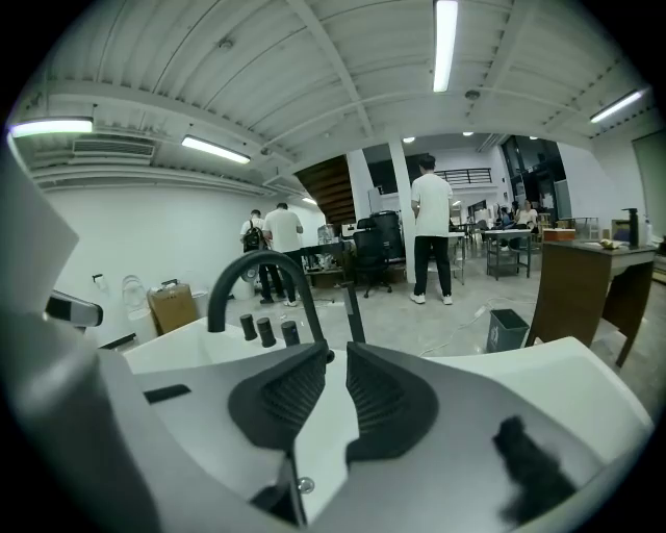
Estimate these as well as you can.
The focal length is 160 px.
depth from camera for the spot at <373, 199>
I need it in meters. 4.334
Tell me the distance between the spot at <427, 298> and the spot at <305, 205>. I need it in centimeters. 506.3
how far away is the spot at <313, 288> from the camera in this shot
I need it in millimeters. 3257
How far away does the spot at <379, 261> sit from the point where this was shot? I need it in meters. 2.680
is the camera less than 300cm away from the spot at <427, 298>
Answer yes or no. Yes
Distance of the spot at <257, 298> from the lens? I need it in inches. 123.0
